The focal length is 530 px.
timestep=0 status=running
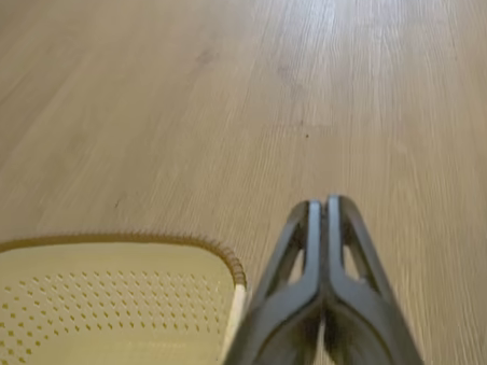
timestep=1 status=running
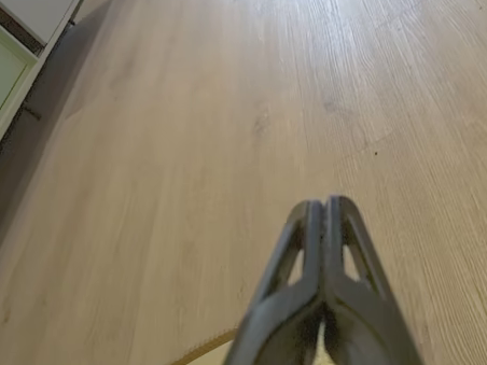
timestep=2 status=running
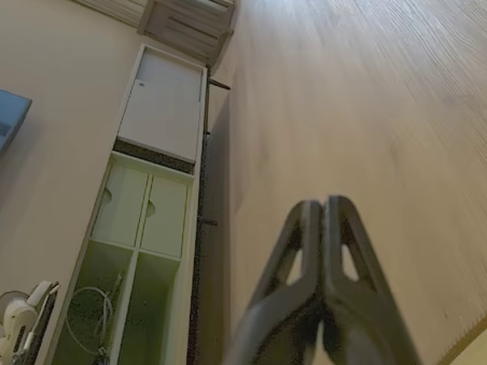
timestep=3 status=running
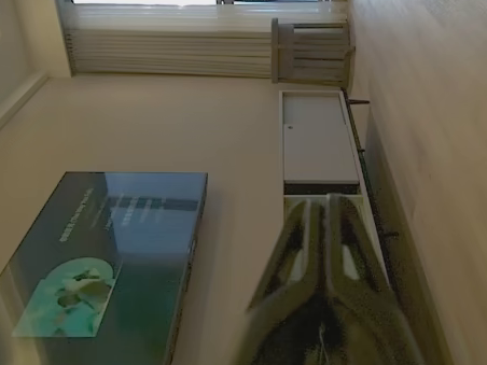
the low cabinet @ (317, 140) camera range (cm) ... 241.6
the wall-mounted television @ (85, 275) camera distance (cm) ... 238.8
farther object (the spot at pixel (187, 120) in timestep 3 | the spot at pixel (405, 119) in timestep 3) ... spot at pixel (187, 120) in timestep 3
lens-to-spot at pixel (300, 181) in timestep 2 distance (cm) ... 152.3
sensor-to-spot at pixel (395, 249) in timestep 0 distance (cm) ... 64.1
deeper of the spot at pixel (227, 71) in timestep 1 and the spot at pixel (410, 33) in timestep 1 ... spot at pixel (227, 71) in timestep 1
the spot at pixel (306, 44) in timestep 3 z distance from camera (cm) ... 364.6
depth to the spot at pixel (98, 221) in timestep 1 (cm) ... 129.5
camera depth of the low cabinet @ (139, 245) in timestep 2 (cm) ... 176.6
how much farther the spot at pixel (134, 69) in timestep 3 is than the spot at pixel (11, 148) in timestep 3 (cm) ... 68.3
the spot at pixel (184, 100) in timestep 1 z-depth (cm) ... 140.4
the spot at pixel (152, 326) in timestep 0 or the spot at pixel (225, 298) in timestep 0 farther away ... spot at pixel (152, 326) in timestep 0
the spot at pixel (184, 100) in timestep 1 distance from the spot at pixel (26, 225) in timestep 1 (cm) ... 56.4
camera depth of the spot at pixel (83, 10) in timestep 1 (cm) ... 296.5
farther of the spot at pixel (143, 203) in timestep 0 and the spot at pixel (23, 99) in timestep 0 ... spot at pixel (23, 99) in timestep 0
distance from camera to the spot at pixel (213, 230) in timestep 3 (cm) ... 268.0
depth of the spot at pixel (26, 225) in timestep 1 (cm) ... 156.1
